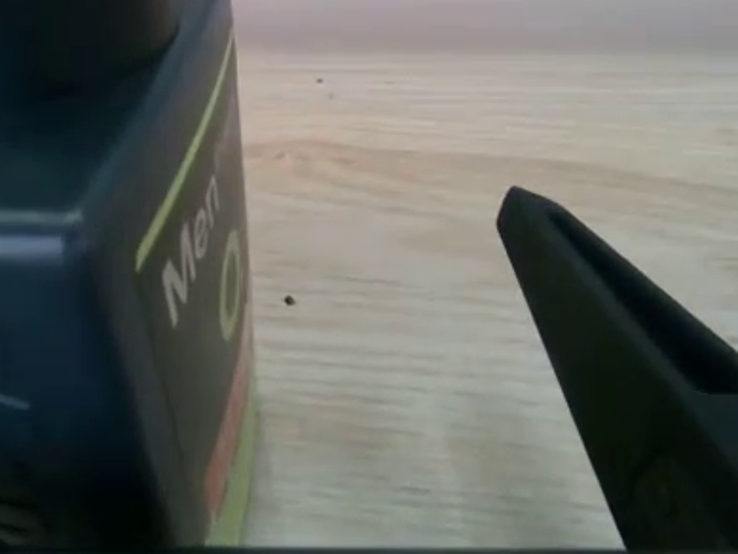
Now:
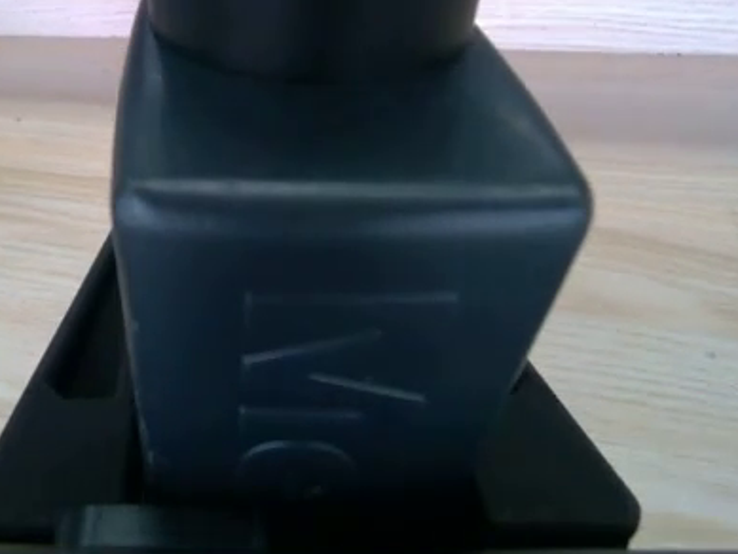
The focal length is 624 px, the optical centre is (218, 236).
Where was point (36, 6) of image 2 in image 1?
out of view
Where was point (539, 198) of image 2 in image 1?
on the gripper
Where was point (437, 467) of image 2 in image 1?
on the gripper
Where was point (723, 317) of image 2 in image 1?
out of view
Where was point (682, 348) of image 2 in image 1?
hidden
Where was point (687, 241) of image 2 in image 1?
[673, 173]
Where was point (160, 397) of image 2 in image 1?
on the gripper
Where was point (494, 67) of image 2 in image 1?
on the gripper
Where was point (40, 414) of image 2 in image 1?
on the gripper
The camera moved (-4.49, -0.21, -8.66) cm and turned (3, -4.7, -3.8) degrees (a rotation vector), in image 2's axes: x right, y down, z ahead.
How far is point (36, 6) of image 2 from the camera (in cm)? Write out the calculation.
Match in image 1: out of view, so can't triangulate
Depth by eye ≈ 55.1 cm
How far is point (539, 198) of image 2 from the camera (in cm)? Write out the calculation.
Match in image 1: it moves with the camera, so can't triangulate
Depth by eye ≈ 4.8 cm
